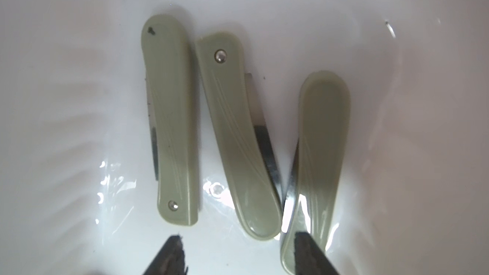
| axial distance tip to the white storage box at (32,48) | 0.03m. |
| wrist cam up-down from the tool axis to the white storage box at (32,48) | Up 0.07m. |
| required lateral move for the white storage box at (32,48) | Left. |
